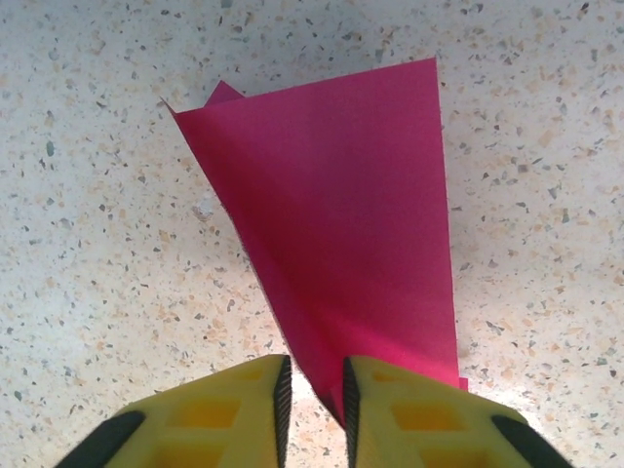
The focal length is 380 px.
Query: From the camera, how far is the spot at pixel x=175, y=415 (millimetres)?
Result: 63 mm
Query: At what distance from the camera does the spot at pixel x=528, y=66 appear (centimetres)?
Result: 11.9 cm
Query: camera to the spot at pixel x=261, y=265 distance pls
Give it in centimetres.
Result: 13.3 cm
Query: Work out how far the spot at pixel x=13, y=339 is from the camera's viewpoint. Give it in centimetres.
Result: 15.6 cm
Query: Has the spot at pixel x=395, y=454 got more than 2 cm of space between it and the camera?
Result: Yes
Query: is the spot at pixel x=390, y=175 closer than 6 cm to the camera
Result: No
